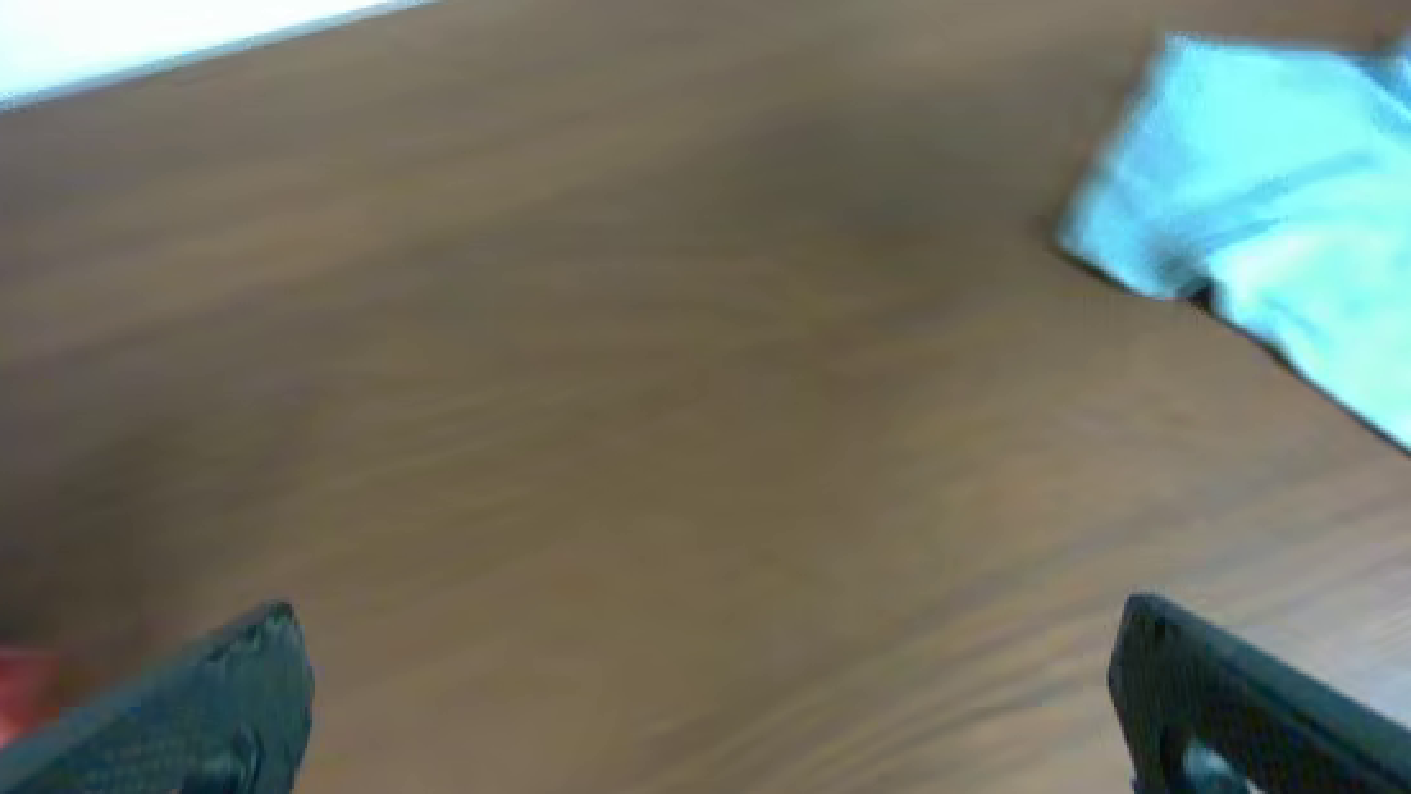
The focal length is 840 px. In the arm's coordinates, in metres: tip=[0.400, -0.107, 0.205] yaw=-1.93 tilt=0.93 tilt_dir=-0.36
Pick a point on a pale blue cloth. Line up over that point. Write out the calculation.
Pale blue cloth: at (1309, 185)
Where the gripper would land: (714, 732)
Error right in the image ≈ 0.280 m
Error up in the image ≈ 0.234 m
Image right, in the arm's axes = (cos(yaw), sin(yaw)) = (cos(-1.93), sin(-1.93)) = (-0.352, -0.936)
Image up, in the arm's axes = (-sin(yaw), cos(yaw)) = (0.936, -0.352)
Move = error right × image right + error up × image up = 0.280 × (-0.352, -0.936) + 0.234 × (0.936, -0.352) = (0.120, -0.344) m
Target = tip + move = (0.400, -0.107) + (0.120, -0.344) = (0.520, -0.451) m
Length of the move = √(0.120² + (-0.344)²) = 0.364 m
Lined up before moving (within 0.02 m)? 0.364 ≥ 0.02, so no
